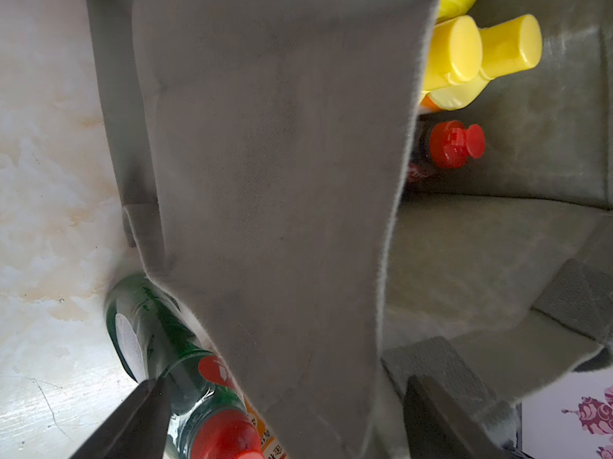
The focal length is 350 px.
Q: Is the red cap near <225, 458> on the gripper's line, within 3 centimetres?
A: nope
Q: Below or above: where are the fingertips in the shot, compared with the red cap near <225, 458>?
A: above
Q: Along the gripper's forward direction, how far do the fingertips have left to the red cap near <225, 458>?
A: approximately 1 inch
